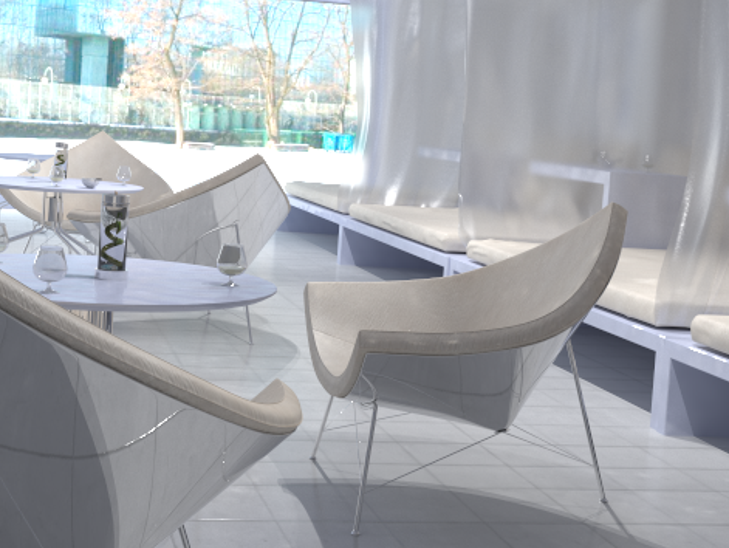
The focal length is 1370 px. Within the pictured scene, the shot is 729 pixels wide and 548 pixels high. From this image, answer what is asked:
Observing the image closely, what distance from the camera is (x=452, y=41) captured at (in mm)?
8701

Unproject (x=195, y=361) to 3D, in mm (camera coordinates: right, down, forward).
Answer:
(-617, 318, 5018)

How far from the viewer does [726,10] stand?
14.1 ft

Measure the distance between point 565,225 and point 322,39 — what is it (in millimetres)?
6888

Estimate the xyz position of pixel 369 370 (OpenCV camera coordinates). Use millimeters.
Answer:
(9, 210, 3020)

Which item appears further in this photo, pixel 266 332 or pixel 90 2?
pixel 90 2

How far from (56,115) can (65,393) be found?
11.2m

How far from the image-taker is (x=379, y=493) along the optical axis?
347 centimetres

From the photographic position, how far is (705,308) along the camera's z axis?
4.40 meters

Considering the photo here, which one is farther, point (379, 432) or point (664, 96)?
point (664, 96)

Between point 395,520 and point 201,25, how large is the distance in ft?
33.3

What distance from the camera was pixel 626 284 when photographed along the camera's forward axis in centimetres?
498

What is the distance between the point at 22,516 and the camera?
6.19ft

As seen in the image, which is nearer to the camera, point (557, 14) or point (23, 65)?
point (557, 14)

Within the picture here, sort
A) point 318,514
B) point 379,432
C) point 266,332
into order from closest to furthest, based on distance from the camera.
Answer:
point 318,514 → point 379,432 → point 266,332

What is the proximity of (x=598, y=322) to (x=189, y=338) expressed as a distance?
1.64 meters

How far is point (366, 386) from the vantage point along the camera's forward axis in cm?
308

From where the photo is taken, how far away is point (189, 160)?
12951 millimetres

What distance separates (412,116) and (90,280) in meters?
5.88

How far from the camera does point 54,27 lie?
12.5m

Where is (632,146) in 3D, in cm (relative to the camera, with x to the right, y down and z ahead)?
(129, -62, 669)

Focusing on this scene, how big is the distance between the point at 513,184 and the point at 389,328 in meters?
2.99

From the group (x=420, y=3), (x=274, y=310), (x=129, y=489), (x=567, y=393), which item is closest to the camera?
(x=129, y=489)
